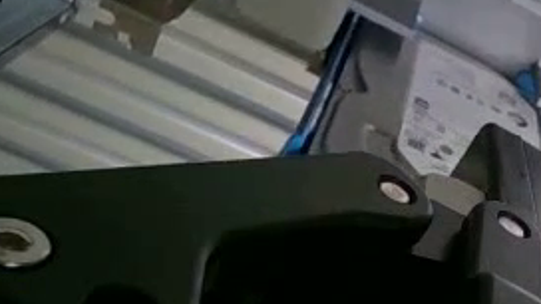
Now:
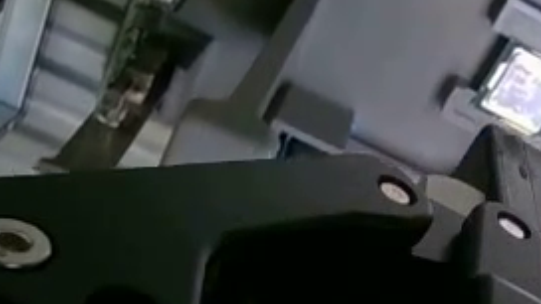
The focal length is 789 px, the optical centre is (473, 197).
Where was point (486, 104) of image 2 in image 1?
out of view
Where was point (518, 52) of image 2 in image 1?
out of view
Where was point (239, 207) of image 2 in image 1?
on the gripper
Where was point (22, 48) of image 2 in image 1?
out of view
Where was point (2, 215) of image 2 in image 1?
on the gripper
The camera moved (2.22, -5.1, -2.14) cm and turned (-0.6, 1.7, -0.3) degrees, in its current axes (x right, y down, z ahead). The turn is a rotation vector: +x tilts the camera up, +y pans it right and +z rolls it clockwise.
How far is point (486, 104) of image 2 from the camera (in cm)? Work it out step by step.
Same point in image 1: out of view, so can't triangulate
Estimated depth ≈ 35.7 cm
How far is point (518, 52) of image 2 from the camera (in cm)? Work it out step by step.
Same point in image 1: out of view, so can't triangulate
Estimated depth ≈ 34.3 cm
